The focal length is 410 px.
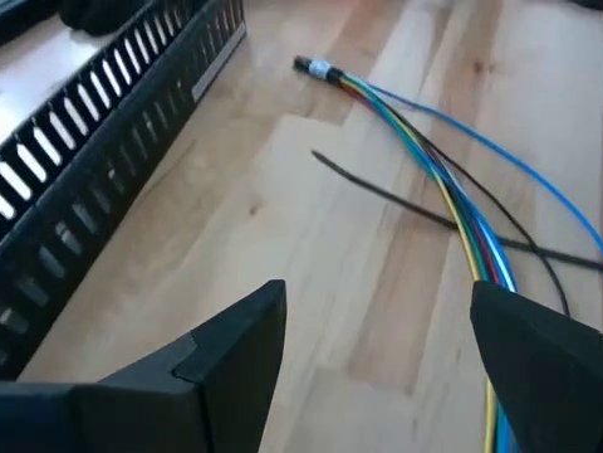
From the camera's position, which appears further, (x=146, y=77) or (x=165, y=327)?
(x=146, y=77)

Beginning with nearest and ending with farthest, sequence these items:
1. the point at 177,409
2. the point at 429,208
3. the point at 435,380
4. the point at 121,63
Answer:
the point at 177,409
the point at 435,380
the point at 429,208
the point at 121,63

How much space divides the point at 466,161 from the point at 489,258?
0.074 meters

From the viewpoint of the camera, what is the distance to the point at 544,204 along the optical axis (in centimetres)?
22.2

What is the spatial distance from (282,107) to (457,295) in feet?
0.594

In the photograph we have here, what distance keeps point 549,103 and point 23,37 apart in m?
0.448

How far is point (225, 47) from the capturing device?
33.2 centimetres

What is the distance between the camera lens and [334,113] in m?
0.287

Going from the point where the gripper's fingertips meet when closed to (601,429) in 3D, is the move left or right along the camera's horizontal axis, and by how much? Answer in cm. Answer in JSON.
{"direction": "right", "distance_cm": 2.4}

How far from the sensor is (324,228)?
0.225 m

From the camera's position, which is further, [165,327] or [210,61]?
[210,61]

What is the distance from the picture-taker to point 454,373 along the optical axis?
6.66 inches

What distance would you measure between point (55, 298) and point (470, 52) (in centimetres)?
33.5

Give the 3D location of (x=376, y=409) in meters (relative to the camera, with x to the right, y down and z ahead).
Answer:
(0.031, 0.075, 0.164)

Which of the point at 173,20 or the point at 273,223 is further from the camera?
the point at 173,20

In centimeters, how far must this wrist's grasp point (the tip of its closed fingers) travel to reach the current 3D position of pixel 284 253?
11.2

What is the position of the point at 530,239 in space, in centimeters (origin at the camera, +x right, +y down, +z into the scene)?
(12.3, 0.7, 20.7)

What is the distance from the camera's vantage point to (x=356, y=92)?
299 mm

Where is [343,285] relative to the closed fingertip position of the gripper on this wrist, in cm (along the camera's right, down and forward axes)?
(0.1, 0.9, 9.3)

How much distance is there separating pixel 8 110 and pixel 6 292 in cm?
20.0

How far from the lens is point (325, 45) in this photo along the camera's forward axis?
1.134ft

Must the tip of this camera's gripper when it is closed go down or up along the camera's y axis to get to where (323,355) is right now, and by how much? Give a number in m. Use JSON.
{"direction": "down", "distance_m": 0.037}

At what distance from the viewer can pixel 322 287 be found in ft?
0.661

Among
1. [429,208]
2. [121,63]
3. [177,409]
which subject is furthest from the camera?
[121,63]

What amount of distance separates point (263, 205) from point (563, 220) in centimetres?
17.0

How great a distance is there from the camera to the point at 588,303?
182mm

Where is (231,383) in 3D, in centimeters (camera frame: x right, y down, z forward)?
(-1.2, 2.6, 6.9)
